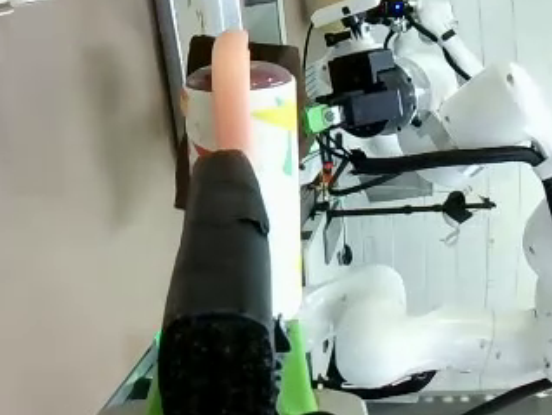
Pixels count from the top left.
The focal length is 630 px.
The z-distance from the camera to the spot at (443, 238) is 365.8 cm.
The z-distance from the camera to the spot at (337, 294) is 106.0 cm.
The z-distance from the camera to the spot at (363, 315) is 99.0 cm.
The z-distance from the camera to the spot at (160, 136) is 70.5 cm.
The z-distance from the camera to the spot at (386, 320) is 97.3 cm.
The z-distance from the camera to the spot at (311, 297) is 105.6 cm.
